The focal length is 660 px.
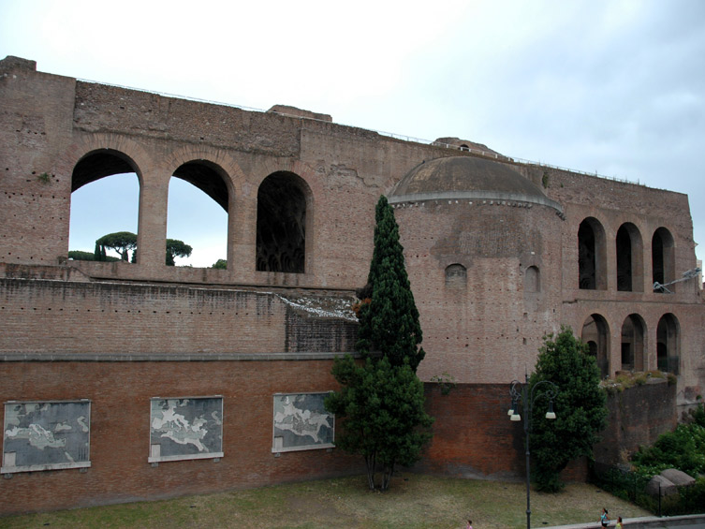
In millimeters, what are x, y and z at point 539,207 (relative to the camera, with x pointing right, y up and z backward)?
(6013, 1836, -21282)

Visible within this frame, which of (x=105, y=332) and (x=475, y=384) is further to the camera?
(x=475, y=384)

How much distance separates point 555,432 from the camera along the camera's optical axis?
17.6 meters

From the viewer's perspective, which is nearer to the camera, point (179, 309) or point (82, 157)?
point (179, 309)

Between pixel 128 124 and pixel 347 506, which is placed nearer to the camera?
pixel 347 506

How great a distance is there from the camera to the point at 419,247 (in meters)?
20.8

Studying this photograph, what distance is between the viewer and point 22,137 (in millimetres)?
18427

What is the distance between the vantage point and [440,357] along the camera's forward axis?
20.3 meters

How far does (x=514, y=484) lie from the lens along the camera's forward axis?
18274 millimetres

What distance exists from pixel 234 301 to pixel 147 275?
4730mm

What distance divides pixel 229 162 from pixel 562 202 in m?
16.6

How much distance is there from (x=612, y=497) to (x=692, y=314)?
2007 centimetres

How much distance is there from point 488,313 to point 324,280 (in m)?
5.90

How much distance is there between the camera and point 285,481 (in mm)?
16697

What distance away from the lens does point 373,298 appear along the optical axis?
684 inches

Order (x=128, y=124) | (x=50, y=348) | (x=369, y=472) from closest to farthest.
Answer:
(x=50, y=348), (x=369, y=472), (x=128, y=124)

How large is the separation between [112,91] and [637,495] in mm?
19183

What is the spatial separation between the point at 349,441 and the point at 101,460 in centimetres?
586

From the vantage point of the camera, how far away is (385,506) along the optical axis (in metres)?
15.8

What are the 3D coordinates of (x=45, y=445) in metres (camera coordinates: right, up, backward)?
(-6.58, -3.87, -13.93)

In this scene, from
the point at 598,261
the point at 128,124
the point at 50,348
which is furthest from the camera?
the point at 598,261

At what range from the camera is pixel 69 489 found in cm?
1411

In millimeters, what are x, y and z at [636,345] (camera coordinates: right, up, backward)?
(14219, -4085, -33335)
